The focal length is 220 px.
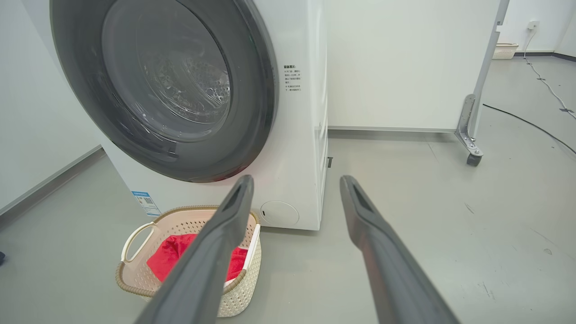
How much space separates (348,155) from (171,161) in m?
0.705

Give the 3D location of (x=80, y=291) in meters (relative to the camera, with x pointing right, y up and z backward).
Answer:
(-0.540, -0.343, -0.547)

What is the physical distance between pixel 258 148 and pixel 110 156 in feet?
1.512

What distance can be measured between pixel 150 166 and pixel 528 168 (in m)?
1.249

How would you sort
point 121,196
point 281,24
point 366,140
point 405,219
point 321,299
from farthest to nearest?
1. point 366,140
2. point 121,196
3. point 405,219
4. point 321,299
5. point 281,24

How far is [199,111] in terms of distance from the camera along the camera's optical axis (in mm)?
506

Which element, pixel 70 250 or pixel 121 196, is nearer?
pixel 70 250

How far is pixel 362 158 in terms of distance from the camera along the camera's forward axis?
942mm

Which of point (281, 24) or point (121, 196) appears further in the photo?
point (121, 196)

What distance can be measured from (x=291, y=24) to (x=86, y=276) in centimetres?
81.4

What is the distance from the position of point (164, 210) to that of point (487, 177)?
1100 millimetres

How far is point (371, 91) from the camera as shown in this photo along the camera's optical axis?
0.911 metres

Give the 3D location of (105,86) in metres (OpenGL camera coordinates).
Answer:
(-0.399, 0.161, -0.473)

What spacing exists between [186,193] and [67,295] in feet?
1.301

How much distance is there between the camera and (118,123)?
498mm

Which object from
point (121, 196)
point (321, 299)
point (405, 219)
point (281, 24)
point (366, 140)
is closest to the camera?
point (281, 24)

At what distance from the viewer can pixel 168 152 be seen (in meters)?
0.509

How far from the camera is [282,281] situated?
1.728 ft

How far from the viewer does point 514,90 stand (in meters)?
1.395

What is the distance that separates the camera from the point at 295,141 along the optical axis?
45.6 cm

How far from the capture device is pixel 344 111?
0.995 metres

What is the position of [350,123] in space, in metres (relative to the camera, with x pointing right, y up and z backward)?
(0.293, 0.169, -1.023)

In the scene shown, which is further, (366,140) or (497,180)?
(366,140)
